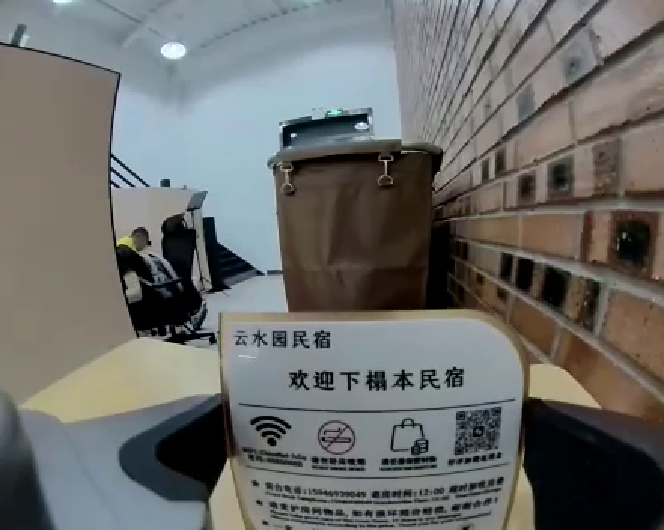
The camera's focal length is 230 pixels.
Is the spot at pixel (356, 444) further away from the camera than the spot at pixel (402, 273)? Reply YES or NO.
NO

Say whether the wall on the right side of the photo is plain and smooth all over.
No, the wall on the right is made of bricks.

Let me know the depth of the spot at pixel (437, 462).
2.2 inches

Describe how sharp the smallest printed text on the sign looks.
The smallest text on the sign looks blurry and is hard to read.

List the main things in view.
Printed sign, brown cloth cart, brick wall, seated person, office chair, stairs, beige panel, ceiling light

